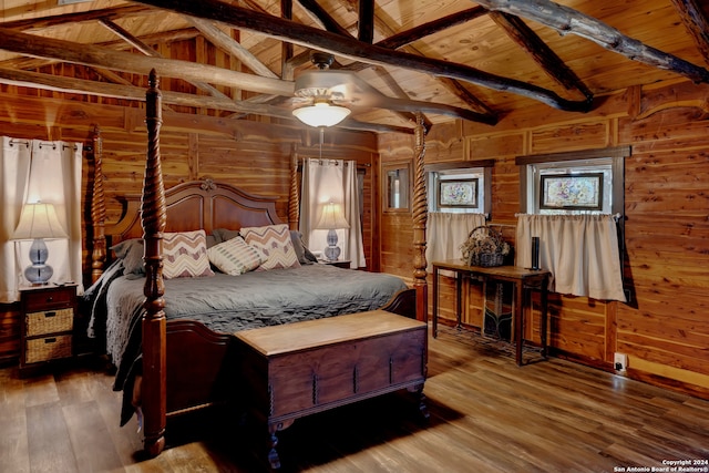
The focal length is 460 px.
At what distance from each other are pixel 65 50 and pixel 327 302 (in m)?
2.30

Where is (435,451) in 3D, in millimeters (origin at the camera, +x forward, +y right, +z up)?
(2686, 471, -1242)

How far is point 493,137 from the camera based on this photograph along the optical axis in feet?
16.4

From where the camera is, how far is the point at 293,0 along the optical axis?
4203mm

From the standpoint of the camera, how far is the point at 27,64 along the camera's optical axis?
420 centimetres

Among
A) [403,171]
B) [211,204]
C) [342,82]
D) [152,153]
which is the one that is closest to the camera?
[152,153]

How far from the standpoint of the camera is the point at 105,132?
179 inches

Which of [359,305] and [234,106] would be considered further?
[234,106]

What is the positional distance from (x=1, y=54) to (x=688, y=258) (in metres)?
5.81

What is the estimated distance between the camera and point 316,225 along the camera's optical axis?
19.1 feet

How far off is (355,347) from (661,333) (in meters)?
2.60

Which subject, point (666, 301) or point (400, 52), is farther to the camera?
point (666, 301)

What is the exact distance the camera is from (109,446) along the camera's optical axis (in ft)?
8.90

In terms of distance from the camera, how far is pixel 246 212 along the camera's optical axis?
5.23 metres

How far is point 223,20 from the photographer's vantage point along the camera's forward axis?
2281 millimetres

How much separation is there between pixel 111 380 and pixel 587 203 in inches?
173

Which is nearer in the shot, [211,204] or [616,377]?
[616,377]

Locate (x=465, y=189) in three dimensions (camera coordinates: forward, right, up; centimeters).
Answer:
(539, 129, 54)

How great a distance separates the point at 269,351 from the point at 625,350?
3.09 metres

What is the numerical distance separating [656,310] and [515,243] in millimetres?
1423

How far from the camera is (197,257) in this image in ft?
13.7

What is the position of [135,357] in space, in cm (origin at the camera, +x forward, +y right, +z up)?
(283, -133, -73)

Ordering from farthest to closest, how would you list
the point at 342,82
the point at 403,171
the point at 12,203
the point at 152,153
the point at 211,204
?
the point at 403,171, the point at 211,204, the point at 12,203, the point at 342,82, the point at 152,153
